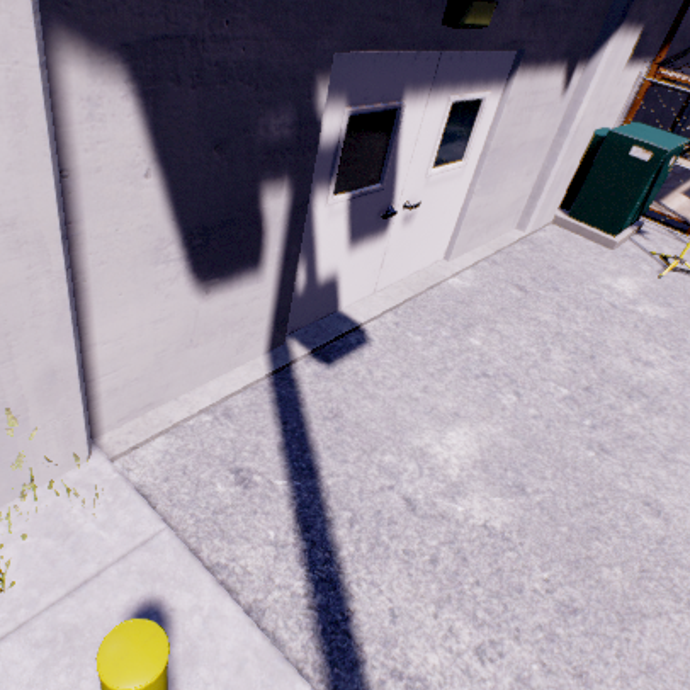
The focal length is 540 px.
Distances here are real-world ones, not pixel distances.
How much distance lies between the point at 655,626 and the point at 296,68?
4.30m

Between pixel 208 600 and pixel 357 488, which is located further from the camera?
pixel 357 488

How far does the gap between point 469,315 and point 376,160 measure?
89.3 inches

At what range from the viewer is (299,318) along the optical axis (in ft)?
17.2

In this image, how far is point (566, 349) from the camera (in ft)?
20.2

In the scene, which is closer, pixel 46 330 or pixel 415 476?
pixel 46 330

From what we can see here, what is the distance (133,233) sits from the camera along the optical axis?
10.3 feet

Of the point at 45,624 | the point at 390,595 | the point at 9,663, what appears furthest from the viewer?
the point at 390,595

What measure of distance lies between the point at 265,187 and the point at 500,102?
11.5ft

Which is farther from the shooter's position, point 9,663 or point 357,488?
point 357,488

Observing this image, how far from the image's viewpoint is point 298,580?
11.1 feet

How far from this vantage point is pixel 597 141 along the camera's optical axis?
28.3ft

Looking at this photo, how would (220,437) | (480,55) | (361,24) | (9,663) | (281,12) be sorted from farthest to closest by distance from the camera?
1. (480,55)
2. (220,437)
3. (361,24)
4. (281,12)
5. (9,663)

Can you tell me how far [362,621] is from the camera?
10.7 ft

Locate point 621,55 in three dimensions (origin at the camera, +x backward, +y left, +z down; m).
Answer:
(-7.34, -3.62, -3.82)

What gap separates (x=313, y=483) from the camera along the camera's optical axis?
398cm

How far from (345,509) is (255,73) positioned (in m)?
2.91

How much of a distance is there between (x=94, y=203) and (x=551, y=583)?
3.73 m

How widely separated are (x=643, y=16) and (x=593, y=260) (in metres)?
3.18

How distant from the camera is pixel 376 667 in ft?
10.1

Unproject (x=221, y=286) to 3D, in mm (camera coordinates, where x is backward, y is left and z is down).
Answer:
(-3984, 921, -434)

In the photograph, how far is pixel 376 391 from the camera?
493cm

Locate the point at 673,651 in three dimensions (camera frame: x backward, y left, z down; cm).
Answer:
(-356, -208, 195)
